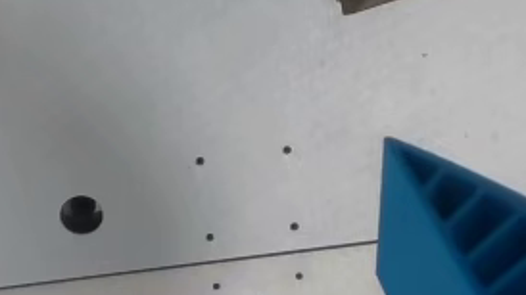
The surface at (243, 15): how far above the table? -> Approximately 0.0 centimetres.
